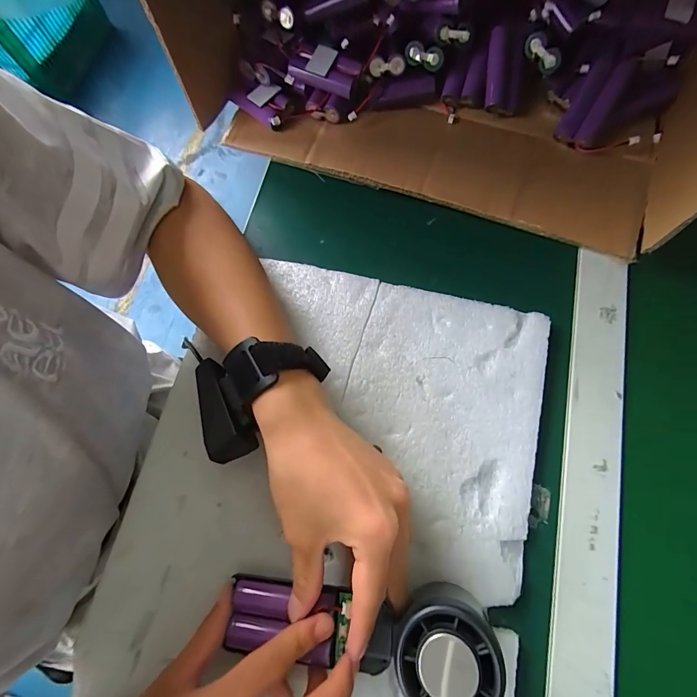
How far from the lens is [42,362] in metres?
0.232

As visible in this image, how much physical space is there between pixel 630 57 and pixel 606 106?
44 millimetres

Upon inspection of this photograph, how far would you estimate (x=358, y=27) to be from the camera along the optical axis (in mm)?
356

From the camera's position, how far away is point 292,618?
217 mm

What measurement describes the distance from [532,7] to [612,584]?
474 millimetres

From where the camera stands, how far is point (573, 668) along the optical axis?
0.240 metres

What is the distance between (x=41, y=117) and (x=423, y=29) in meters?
0.322

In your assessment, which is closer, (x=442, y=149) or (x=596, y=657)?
(x=596, y=657)

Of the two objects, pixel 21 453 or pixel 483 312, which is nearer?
pixel 21 453

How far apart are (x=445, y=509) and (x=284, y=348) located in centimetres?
16.0

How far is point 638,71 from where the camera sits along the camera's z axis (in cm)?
33.7

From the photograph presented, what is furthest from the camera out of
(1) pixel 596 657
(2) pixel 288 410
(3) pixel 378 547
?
(1) pixel 596 657

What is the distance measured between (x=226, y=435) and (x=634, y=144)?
0.419m

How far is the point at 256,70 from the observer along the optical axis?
347mm

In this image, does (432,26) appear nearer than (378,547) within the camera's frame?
No

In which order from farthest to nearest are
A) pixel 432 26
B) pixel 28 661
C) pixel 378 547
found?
pixel 432 26 > pixel 28 661 > pixel 378 547

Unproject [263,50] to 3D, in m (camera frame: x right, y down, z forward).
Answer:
(-0.083, -0.288, 0.359)

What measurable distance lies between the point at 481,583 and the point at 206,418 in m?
0.215

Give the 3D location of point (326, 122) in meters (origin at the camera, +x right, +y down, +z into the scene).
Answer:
(-0.021, -0.223, 0.366)

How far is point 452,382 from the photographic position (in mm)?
285

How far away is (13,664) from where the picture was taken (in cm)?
25.2

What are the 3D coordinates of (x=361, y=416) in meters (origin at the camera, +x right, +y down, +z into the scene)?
(0.010, 0.053, 0.285)

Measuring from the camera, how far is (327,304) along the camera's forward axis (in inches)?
12.17
